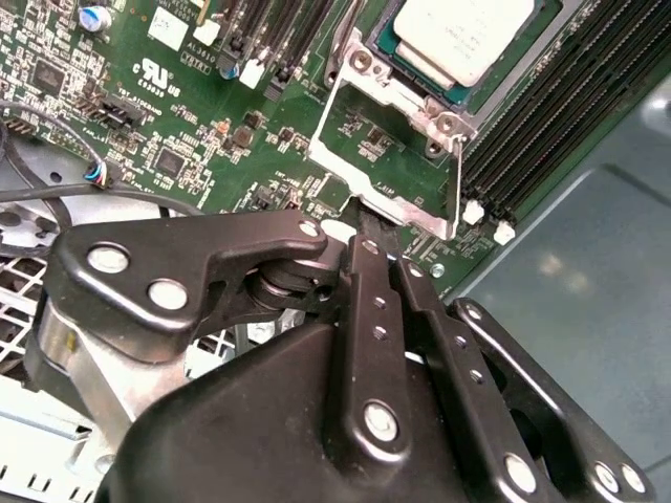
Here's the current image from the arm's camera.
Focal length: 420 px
1. So how far away from us is the cpu @ column 472, row 37 in this picture?
16.1 centimetres
2. How far does the point at column 456, row 442 lie from the point of view of this shot?
7.3 centimetres
3. Depth estimate for the point at column 524, row 240, please.
20.9 centimetres
4. Give the depth of the point at column 170, row 209 relative to the camera.
20.2 centimetres
5. nearer the camera? the point at column 384, row 129 or the point at column 192, row 330
the point at column 192, row 330
6. dist the cpu @ column 472, row 37 to the point at column 192, row 330?
15.5 centimetres
7. What's the z-distance of the point at column 40, row 160 from the camera?
20.8 centimetres
8. Judge whether the point at column 71, row 116 lies more than 30 centimetres away from the camera. (Y/N)
N
